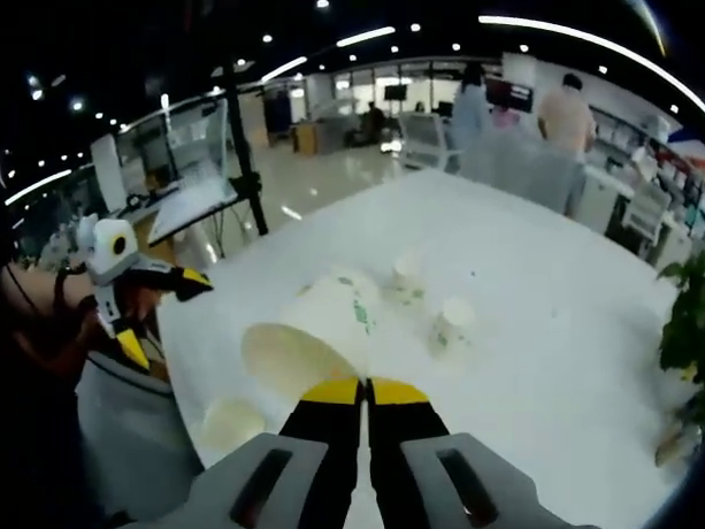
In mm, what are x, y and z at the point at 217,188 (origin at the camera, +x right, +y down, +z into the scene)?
(-395, -225, 614)

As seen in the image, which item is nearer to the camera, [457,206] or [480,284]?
[480,284]

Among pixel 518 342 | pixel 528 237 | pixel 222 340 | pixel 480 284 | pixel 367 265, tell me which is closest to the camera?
pixel 518 342

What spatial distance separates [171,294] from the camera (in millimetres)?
492

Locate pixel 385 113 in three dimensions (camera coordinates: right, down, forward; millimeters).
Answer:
(676, -3229, 4460)

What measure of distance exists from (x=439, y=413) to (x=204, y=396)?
349mm

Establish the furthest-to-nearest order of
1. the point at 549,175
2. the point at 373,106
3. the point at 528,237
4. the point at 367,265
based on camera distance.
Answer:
the point at 373,106, the point at 549,175, the point at 528,237, the point at 367,265

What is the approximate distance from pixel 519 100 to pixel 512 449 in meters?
3.130

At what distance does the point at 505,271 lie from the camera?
45.9 centimetres

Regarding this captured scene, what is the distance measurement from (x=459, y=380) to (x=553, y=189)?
34.85 inches

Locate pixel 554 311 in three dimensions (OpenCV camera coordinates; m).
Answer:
(0.398, 0.090, 0.354)

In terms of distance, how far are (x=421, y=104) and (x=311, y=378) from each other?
18.584 feet

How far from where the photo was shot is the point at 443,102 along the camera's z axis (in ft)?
12.553

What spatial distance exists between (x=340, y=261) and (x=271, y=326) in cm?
43.2

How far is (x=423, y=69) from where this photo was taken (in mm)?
3831

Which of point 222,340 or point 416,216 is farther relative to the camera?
point 416,216

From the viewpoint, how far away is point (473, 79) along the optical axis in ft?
5.434

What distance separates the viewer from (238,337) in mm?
387

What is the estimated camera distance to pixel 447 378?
11.68 inches

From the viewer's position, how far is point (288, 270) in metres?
0.528

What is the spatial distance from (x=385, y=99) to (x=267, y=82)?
9.108 feet

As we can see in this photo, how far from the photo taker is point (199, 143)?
4288mm

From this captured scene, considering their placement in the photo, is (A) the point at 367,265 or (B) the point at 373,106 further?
(B) the point at 373,106
